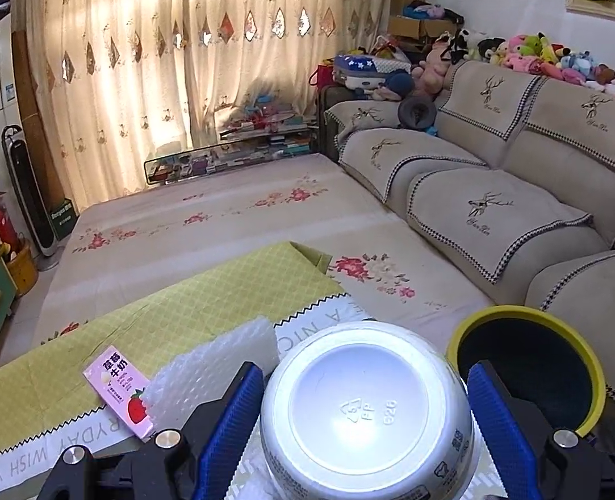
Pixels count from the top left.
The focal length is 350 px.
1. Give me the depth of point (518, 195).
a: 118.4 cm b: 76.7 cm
a: 118.4 cm
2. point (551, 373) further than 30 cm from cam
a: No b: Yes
b: Yes
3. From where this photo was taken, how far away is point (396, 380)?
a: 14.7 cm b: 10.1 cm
b: 10.1 cm
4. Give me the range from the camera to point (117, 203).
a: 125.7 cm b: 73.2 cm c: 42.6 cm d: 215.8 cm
d: 215.8 cm
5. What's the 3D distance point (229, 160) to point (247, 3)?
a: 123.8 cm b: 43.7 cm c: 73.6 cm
a: 123.8 cm
